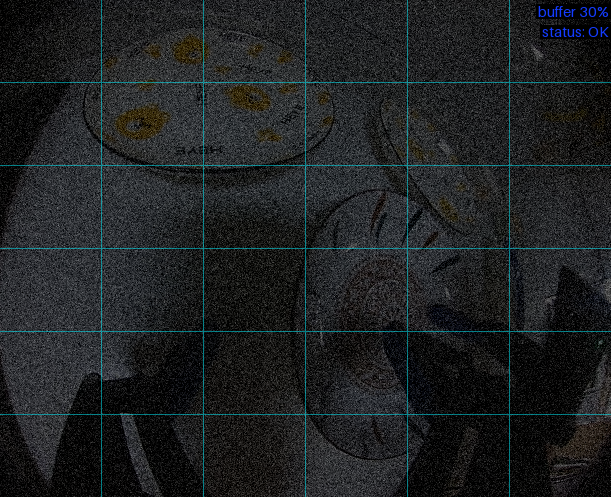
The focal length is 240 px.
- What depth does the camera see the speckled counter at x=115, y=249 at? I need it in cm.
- 10.2 centimetres
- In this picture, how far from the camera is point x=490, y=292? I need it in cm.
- 28.9 centimetres
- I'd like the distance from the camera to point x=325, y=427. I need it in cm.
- 9.6 centimetres
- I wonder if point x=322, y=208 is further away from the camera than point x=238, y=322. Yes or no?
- yes
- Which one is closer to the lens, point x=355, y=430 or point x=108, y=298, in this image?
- point x=108, y=298
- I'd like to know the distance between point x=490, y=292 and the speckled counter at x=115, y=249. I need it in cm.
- 45.8 centimetres
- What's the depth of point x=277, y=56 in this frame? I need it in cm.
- 17.5 centimetres
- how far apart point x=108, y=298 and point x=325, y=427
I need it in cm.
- 13.3 centimetres
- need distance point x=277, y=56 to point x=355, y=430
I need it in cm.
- 32.4 centimetres
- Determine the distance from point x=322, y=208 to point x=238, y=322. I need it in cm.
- 10.2 centimetres
